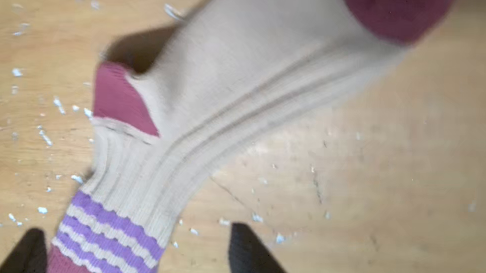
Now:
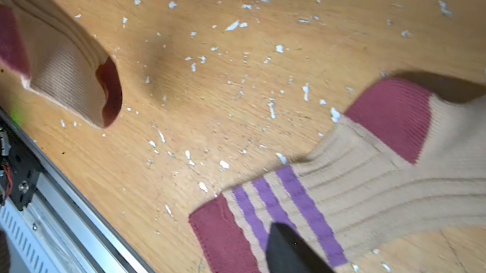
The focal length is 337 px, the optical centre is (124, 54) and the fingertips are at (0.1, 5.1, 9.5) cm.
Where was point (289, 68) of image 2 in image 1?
[35, 88]
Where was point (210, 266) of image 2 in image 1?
out of view
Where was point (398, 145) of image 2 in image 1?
[140, 123]
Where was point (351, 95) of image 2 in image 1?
[91, 89]
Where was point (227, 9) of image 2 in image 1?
out of view
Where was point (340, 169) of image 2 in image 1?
[116, 169]
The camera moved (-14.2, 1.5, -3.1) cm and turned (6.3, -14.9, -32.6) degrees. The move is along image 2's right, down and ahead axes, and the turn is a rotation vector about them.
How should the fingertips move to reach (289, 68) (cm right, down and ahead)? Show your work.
In image 1: (35, 88)
Lens distortion: small
Corrected for the turn = (35, 88) rotated by (-6.3, 14.9, 32.6) degrees = (106, 94)
Shift in x = 106 − 289 = -183 px
Pixels from centre = 106 − 124 = -18 px
Depth = (focal length × move right − pixels from centre × move ahead) ÷ shift = (337 × (-14.2) − (-18) × (-3.1)) ÷ (-183) = (-4785.4 − 55.8) ÷ (-183) = -4841.2 ÷ (-183) = 26.5 cm
Right of the camera = (x − centre x) × depth ÷ focal length = (289 − 124) × 26.5 ÷ 337 = 13.0 cm
Down from the camera = (y − centre y) × depth ÷ focal length = (68 − 54) × 26.5 ÷ 337 = 1.1 cm
Offset = (right, down, depth) − fingertips = (13.0, 1.1, 26.5) − (0.1, 5.1, 9.5) = (12.9, -4.0, 17.0) cm
Is that point where the fingertips would close? no
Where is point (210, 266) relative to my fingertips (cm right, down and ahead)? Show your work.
In image 1: out of view, so can't triangulate
Depth ≈ 27.7 cm
Right of the camera ≈ 7.0 cm
Down from the camera ≈ 16.3 cm
Offset = (right, down, depth) − fingertips = (7.0, 16.3, 27.7) − (0.1, 5.1, 9.5) = (6.9, 11.2, 18.2) cm
Is that point where the fingertips would close? no
